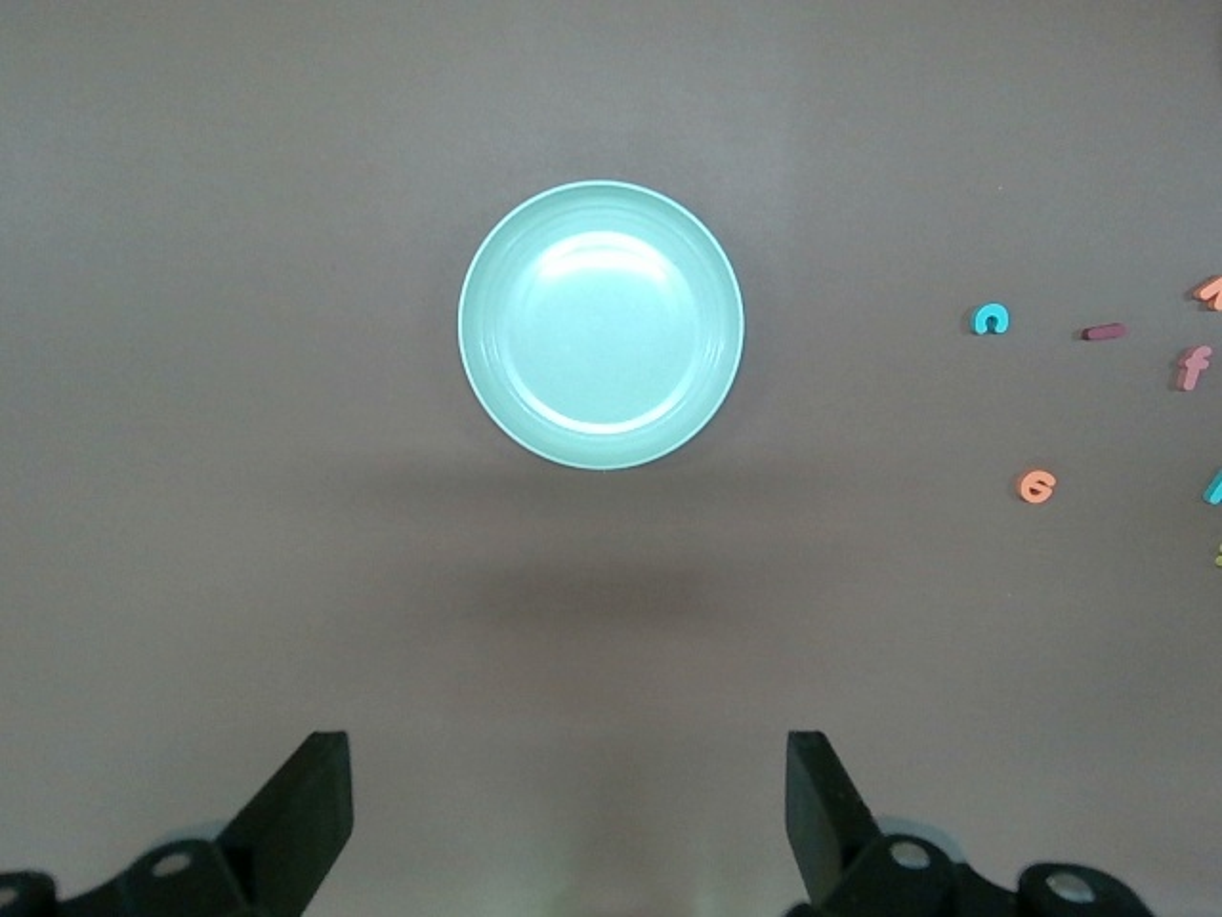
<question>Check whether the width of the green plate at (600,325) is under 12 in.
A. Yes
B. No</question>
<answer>A</answer>
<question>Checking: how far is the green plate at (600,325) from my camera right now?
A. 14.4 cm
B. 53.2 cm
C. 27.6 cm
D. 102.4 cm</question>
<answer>B</answer>
